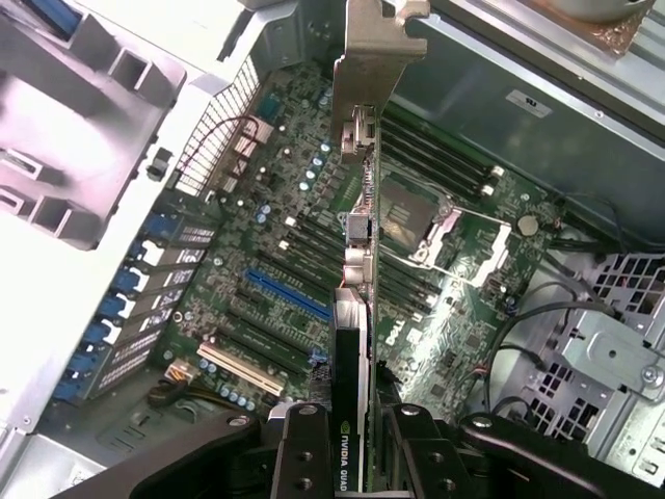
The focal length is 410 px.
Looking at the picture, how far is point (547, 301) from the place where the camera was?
40.0 cm

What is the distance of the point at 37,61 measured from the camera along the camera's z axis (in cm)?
31.0

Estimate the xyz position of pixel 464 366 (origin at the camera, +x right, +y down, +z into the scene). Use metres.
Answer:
(0.128, 0.108, 0.392)

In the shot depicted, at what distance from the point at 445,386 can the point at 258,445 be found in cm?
32.9

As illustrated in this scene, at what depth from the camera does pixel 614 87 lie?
0.430 meters

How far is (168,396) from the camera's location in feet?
1.061

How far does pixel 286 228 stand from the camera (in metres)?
0.384

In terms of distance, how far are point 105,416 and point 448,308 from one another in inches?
11.69

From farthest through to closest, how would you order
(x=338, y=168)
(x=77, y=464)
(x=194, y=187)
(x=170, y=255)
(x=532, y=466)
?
(x=338, y=168)
(x=194, y=187)
(x=170, y=255)
(x=77, y=464)
(x=532, y=466)

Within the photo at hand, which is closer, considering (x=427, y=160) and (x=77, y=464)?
(x=77, y=464)

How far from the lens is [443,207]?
15.23 inches

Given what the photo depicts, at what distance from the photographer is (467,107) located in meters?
0.329

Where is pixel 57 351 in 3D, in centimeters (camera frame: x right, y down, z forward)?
(-15.9, 5.7, 23.5)

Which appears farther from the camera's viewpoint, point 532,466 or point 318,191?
point 318,191

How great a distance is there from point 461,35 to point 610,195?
0.670ft

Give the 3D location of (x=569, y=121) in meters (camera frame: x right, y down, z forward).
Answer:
(0.156, -0.087, 0.266)

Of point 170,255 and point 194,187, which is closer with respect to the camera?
point 170,255

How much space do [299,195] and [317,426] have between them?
30.7cm

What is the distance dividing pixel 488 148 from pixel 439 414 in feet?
0.843

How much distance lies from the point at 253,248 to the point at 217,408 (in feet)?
0.494

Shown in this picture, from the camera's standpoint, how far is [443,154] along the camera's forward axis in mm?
388

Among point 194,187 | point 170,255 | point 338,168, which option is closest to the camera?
point 170,255

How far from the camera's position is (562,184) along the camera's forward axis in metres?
0.370
